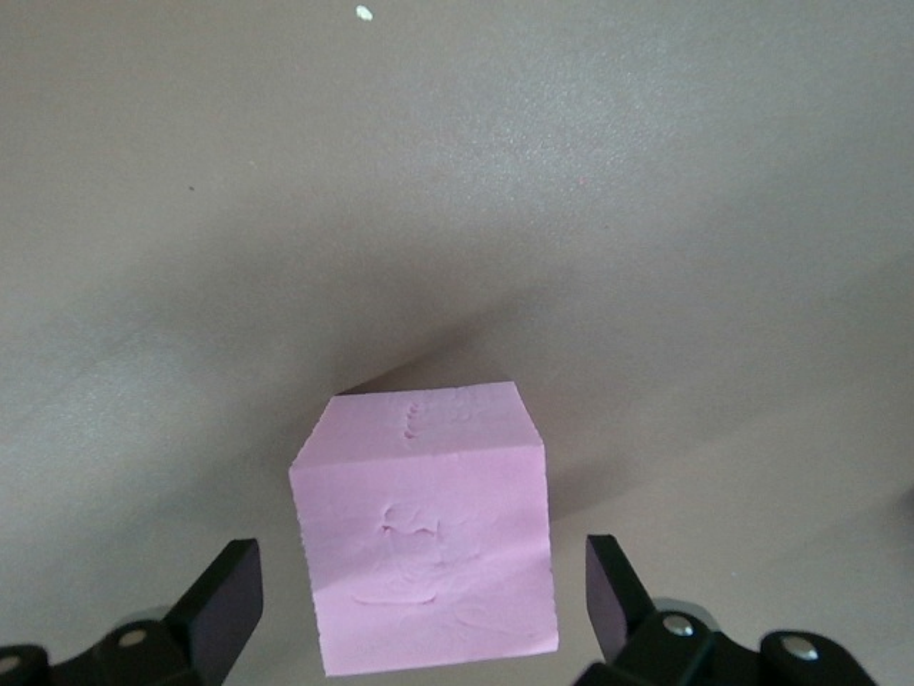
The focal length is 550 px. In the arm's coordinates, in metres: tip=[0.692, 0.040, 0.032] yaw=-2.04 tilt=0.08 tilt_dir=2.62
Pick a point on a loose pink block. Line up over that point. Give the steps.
Loose pink block: at (424, 549)
Going straight down, the gripper lands at: (424, 546)
Gap right in the image ≈ 0.001 m
Gap up in the image ≈ 0.013 m
Image right, in the arm's axes = (cos(yaw), sin(yaw)) = (cos(-2.04), sin(-2.04)) = (-0.452, -0.892)
Image up, in the arm's axes = (-sin(yaw), cos(yaw)) = (0.892, -0.452)
Move = gap right × image right + gap up × image up = 0.001 × (-0.452, -0.892) + 0.013 × (0.892, -0.452) = (0.011, -0.007) m
New position = tip + move = (0.692, 0.040) + (0.011, -0.007) = (0.703, 0.033) m
Distance to move = √(0.011² + (-0.007)²) = 0.013 m
Already lined up (within 0.02 m)? 0.013 < 0.02, so yes
